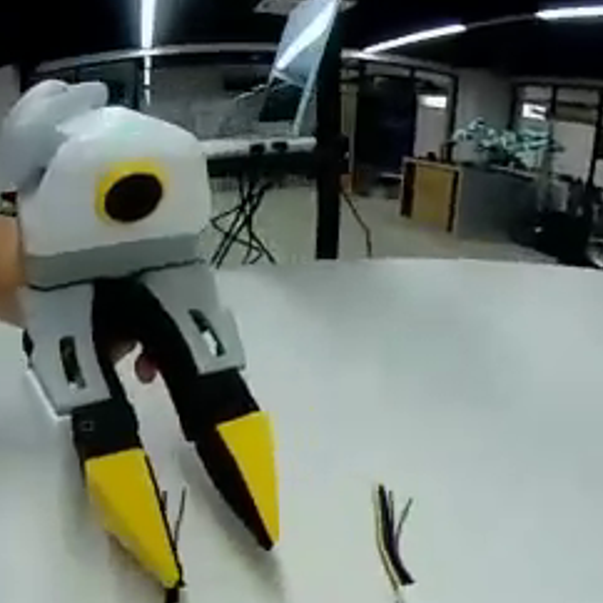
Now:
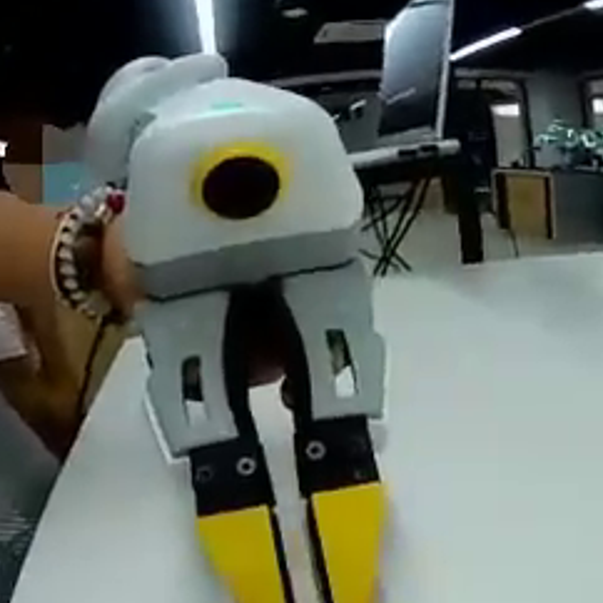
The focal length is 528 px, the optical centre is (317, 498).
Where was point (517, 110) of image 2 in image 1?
[443, 103]
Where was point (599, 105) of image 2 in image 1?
[527, 110]
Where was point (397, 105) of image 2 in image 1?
[277, 94]
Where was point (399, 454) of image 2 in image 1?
hidden
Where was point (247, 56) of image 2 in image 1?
[185, 15]
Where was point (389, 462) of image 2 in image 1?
hidden
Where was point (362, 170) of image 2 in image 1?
[214, 161]
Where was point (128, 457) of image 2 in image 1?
out of view
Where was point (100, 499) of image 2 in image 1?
out of view
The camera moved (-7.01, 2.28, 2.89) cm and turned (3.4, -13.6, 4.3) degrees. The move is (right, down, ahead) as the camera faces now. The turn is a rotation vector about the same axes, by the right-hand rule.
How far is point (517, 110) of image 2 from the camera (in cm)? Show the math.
Match in image 1: (443, 103)
Lens distortion: too large to triangulate
Depth ≈ 434.7 cm
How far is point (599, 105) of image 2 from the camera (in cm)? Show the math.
Match in image 1: (527, 110)
Lens distortion: too large to triangulate
Depth ≈ 382.2 cm
